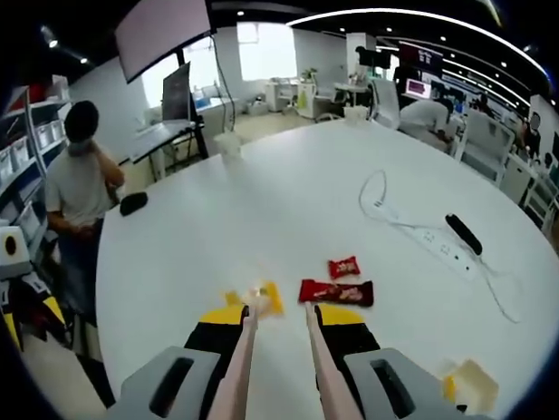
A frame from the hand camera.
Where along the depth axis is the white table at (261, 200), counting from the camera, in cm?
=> Roughly 39.4 cm.
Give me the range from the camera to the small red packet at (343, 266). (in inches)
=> Roughly 9.8 in from the viewpoint.
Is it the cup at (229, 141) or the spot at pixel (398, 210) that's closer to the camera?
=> That would be the spot at pixel (398, 210).
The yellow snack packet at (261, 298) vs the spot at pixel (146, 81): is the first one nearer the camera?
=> Yes
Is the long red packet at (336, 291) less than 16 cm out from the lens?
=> No
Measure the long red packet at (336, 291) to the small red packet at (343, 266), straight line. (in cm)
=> Approximately 4.2 cm.
